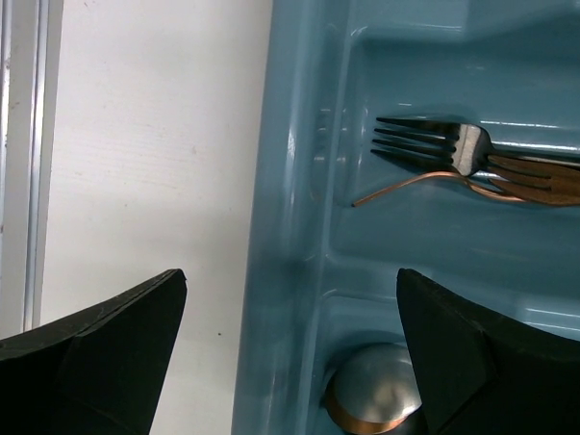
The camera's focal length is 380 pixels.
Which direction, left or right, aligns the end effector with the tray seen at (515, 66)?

Right

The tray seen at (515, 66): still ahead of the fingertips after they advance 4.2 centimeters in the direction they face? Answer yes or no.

Yes

